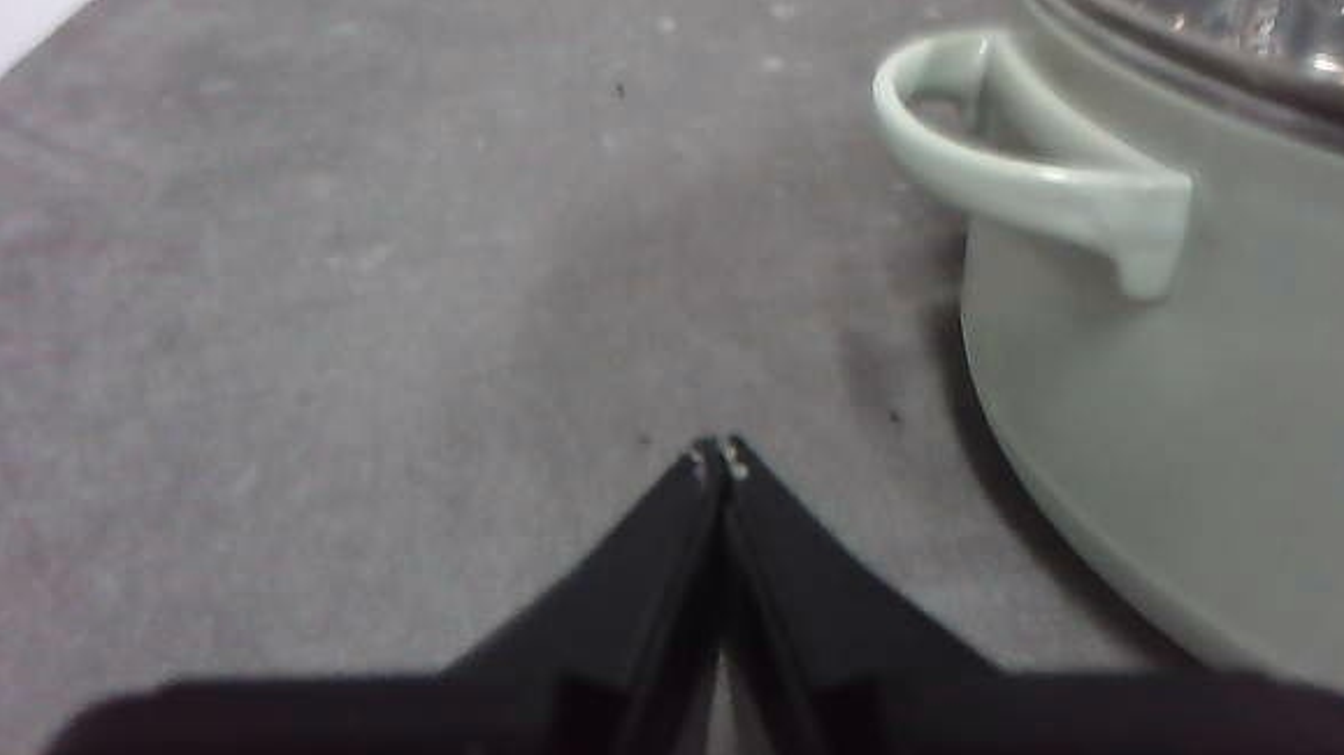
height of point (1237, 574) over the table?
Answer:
53 millimeters.
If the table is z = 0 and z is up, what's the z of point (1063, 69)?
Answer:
129 millimeters.
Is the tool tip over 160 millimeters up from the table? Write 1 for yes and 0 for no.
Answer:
0.
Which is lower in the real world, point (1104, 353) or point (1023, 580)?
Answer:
Point (1023, 580).
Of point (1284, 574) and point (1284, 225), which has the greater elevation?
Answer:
Point (1284, 225).
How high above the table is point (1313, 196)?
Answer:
128 millimeters.
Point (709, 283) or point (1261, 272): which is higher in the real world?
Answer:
Point (1261, 272).
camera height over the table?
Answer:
214 millimeters.
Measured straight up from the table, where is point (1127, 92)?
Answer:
132 millimeters.
